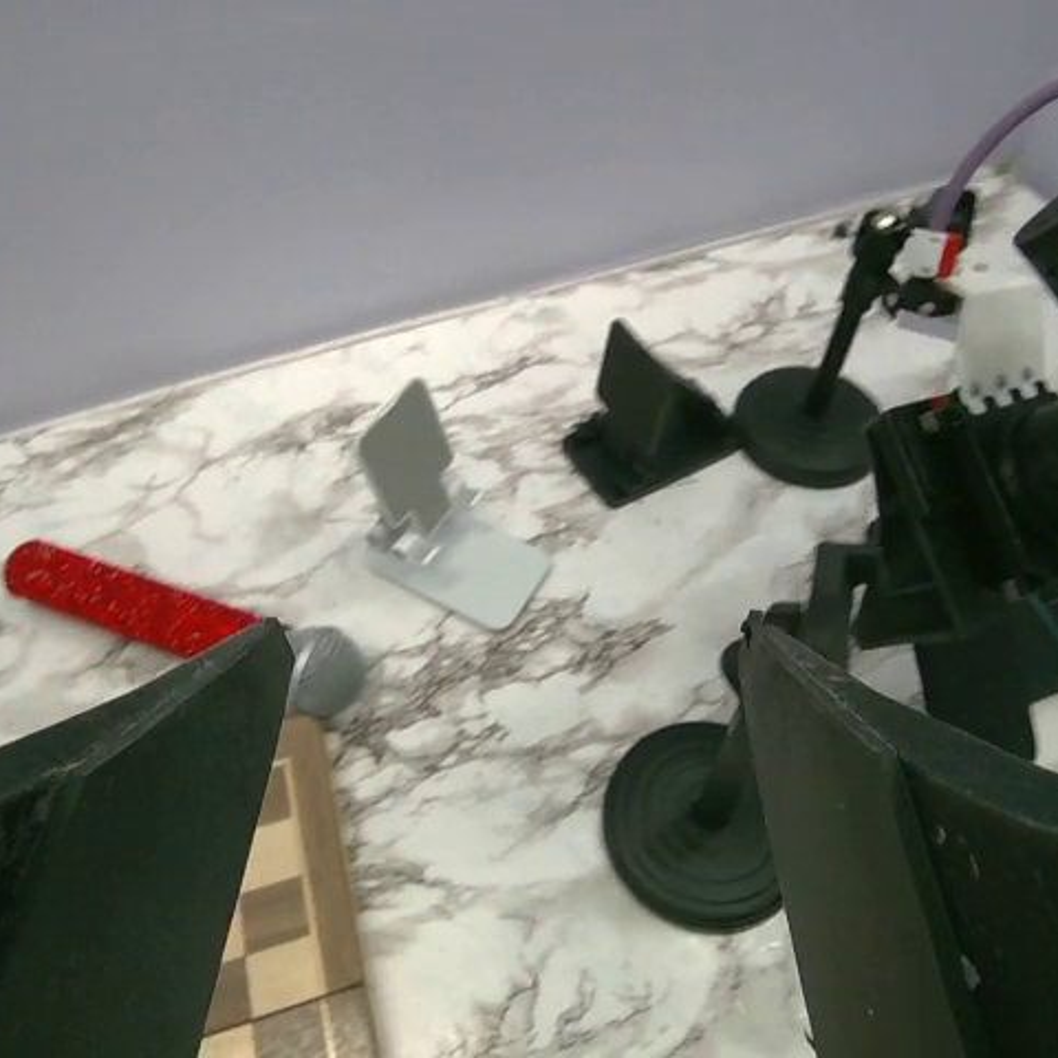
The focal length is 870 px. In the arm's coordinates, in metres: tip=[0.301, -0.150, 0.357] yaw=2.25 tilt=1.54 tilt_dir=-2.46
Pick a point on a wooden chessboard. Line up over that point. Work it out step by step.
Wooden chessboard: pixel (292, 997)
Going straight down, the gripper lands at: (527, 1012)
Error right in the image ≈ -0.108 m
Error up in the image ≈ 0.001 m
Image right, in the arm's axes = (cos(yaw), sin(yaw)) = (cos(2.25), sin(2.25)) = (-0.628, 0.778)
Image up, in the arm's axes = (-sin(yaw), cos(yaw)) = (-0.778, -0.628)
Move = error right · image right + error up · image up = -0.108 · (-0.628, 0.778) + 0.001 · (-0.778, -0.628) = (0.067, -0.085) m
Target = tip + move = (0.301, -0.150) + (0.067, -0.085) = (0.368, -0.235) m
Length of the move = √(0.067² + (-0.085)²) = 0.108 m
Lined up already (within 0.02 m)? 0.108 ≥ 0.02, so no
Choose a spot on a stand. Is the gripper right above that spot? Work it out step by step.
Stand: pixel (660, 430)
Going straight down, the gripper lands at: (527, 1012)
Error right in the image ≈ 0.082 m
Error up in the image ≈ 0.334 m
Image right, in the arm's axes = (cos(yaw), sin(yaw)) = (cos(2.25), sin(2.25)) = (-0.628, 0.778)
Image up, in the arm's axes = (-sin(yaw), cos(yaw)) = (-0.778, -0.628)
Move = error right · image right + error up · image up = 0.082 · (-0.628, 0.778) + 0.334 · (-0.778, -0.628) = (-0.311, -0.146) m
Target = tip + move = (0.301, -0.150) + (-0.311, -0.146) = (-0.010, -0.296) m
Length of the move = √((-0.311)² + (-0.146)²) = 0.344 m
Lined up (within 0.02 m)? 0.344 ≥ 0.02, so no
